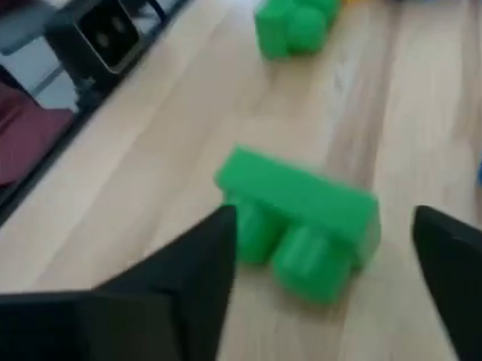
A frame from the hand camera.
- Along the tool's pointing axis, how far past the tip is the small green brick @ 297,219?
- about 2.2 cm
